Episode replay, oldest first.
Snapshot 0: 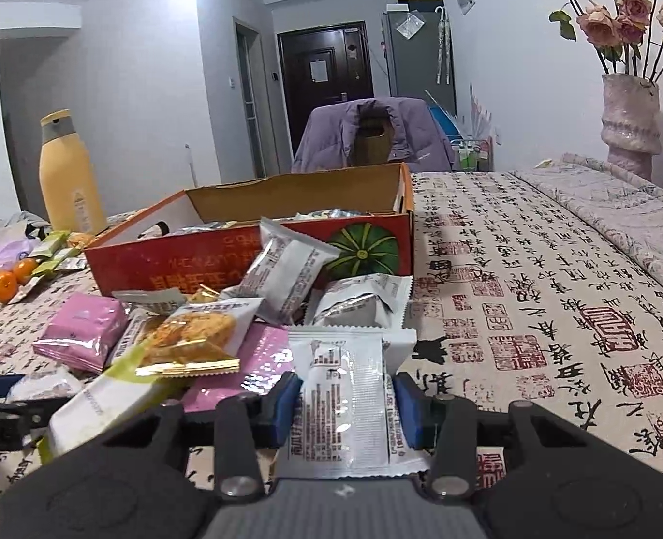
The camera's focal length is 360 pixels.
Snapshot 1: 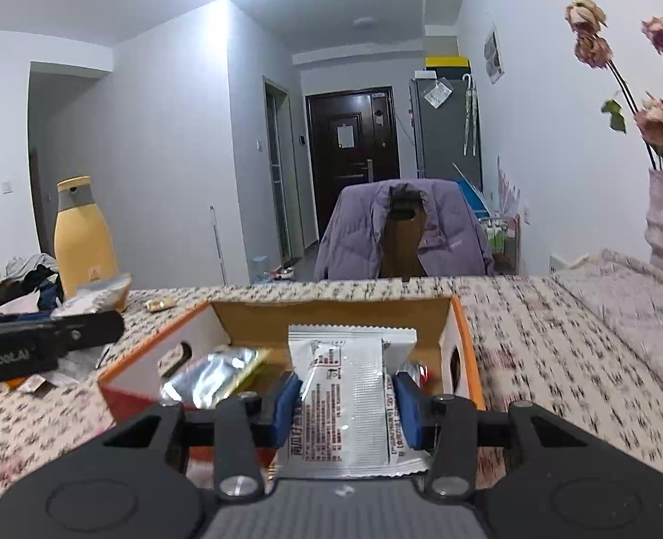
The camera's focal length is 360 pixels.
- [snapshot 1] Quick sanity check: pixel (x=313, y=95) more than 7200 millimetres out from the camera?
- no
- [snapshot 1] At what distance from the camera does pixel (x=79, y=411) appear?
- about 333 millimetres
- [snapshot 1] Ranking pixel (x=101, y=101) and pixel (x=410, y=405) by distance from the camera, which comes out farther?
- pixel (x=101, y=101)
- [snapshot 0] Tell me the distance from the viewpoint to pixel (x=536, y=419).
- about 72 millimetres
